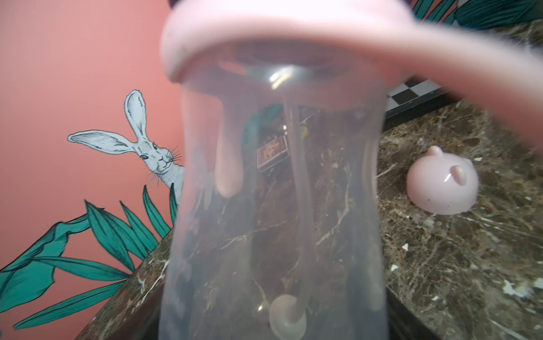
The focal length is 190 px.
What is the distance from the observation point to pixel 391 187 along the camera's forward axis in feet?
0.935

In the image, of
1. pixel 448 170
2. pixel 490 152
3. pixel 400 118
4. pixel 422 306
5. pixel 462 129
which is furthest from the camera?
pixel 400 118

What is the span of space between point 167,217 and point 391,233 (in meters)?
0.528

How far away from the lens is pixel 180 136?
0.514 metres

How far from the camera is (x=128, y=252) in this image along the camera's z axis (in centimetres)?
49.2

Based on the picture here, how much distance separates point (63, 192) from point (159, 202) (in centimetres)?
18.4

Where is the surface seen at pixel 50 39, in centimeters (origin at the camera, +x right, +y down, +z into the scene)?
(-39.9, -21.5, 34.9)

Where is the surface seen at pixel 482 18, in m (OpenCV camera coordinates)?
(0.492, -0.311, 0.433)

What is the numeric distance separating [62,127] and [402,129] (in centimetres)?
65.1

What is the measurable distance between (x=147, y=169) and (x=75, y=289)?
0.976ft

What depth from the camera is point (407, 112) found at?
1.085ft

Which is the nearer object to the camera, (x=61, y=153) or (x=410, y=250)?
(x=410, y=250)

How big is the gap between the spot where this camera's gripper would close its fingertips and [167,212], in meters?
0.521

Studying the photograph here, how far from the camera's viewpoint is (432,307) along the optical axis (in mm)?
191

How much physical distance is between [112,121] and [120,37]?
168 mm

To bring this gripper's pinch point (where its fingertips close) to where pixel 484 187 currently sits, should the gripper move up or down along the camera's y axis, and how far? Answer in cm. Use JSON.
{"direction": "up", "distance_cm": 2.4}

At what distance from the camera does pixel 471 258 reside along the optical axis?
0.651 ft

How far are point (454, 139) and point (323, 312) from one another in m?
0.341

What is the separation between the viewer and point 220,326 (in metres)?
0.080

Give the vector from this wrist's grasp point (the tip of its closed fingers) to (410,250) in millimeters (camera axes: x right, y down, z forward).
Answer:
(172, 45, 133)

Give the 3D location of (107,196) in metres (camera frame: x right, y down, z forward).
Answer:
(-0.371, 0.069, 0.443)

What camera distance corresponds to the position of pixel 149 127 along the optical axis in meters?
0.468

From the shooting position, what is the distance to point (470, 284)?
0.618 ft

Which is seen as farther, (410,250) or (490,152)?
(490,152)

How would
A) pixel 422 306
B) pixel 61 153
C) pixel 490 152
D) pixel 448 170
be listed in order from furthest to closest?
1. pixel 61 153
2. pixel 490 152
3. pixel 448 170
4. pixel 422 306

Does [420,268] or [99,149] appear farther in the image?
[99,149]

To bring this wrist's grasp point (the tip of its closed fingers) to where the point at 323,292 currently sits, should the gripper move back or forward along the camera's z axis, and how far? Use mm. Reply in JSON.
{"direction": "back", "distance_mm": 21}
